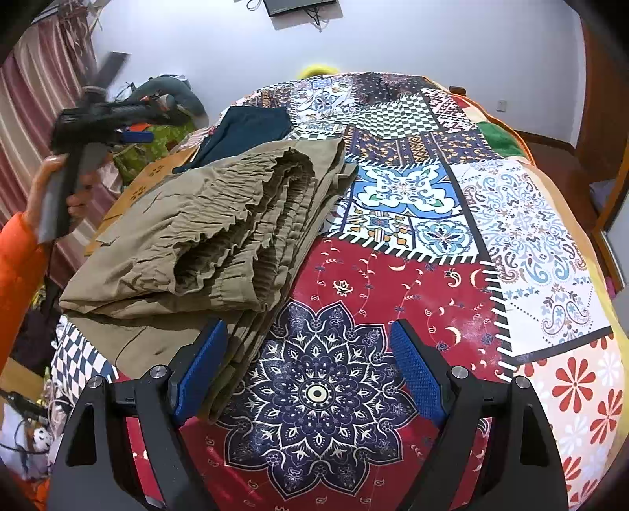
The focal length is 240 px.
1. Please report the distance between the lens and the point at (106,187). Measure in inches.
~51.5 inches
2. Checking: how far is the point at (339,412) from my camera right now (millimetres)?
~113 millimetres
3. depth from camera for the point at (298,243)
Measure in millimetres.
~184 millimetres
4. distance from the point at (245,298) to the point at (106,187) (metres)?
~1.983 metres
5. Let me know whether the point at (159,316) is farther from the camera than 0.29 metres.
nope
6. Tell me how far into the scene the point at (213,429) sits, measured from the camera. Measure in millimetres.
~94 millimetres
